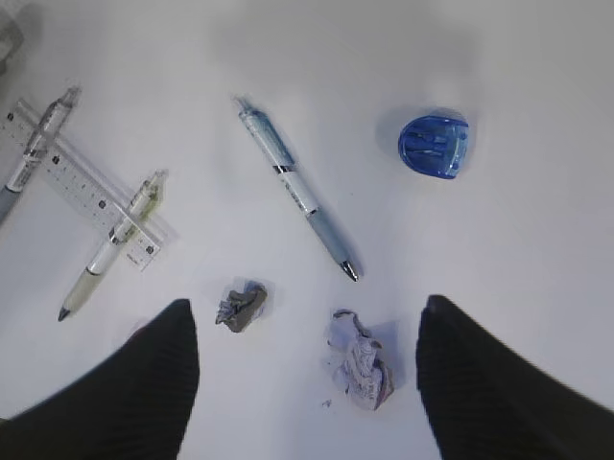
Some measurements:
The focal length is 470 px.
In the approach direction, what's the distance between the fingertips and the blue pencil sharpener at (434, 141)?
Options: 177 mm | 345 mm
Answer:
177 mm
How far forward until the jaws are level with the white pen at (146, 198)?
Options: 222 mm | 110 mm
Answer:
222 mm
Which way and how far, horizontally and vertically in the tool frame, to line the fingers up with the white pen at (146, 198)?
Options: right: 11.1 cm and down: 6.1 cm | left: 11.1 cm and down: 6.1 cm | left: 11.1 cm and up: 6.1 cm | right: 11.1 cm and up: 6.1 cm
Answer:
left: 11.1 cm and down: 6.1 cm
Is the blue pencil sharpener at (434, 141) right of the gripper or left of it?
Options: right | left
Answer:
right
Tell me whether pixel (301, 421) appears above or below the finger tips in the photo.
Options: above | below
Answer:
below
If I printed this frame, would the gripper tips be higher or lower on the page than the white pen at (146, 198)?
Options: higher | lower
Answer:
lower
